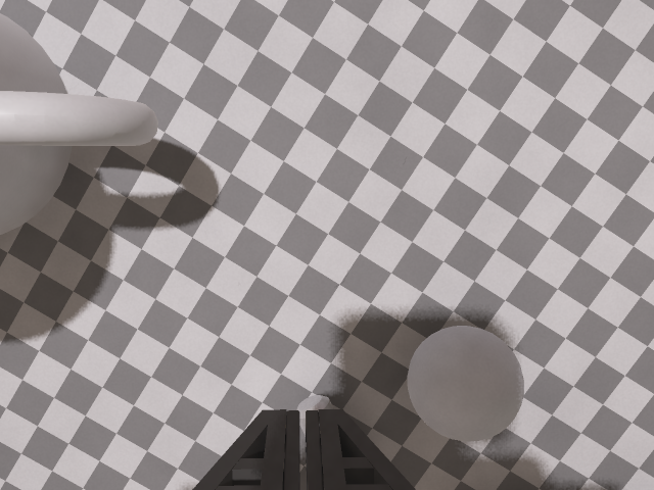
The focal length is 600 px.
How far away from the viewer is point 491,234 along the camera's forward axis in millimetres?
188

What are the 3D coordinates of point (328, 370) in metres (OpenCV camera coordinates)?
(0.000, 0.040, 0.195)

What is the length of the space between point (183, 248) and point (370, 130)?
0.068m

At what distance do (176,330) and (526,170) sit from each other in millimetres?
120

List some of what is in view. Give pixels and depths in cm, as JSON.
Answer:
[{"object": "ball", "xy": [465, 383], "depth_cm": 16.3}]

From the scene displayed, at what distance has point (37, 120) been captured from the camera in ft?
0.352

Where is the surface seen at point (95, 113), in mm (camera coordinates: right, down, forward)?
(-45, -25, 114)

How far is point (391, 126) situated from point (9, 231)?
0.402 feet

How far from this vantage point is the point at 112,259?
0.187 metres

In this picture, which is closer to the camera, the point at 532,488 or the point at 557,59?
the point at 557,59

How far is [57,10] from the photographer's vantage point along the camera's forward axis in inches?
6.83

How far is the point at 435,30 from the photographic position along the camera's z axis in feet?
0.583

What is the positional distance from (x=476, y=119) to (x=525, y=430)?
4.01 inches

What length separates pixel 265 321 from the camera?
191 mm

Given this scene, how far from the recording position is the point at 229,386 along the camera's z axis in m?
0.195

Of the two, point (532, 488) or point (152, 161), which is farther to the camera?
point (532, 488)

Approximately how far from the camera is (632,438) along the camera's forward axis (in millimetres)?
201
